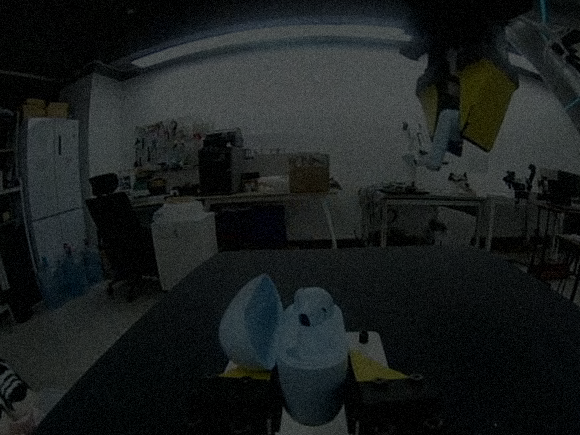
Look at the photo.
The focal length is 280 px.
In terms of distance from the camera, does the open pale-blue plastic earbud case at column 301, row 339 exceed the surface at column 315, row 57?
No.

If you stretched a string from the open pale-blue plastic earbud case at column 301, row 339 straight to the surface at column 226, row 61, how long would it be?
Looks like 362 cm.

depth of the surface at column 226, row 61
Maybe 302 cm.

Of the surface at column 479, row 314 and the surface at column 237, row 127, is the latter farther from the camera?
Yes.

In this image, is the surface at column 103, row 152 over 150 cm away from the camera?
Yes.

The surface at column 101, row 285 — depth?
I'd say 244 cm.

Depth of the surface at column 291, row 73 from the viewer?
294 cm from the camera.

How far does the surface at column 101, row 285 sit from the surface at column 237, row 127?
I'd say 230 cm.

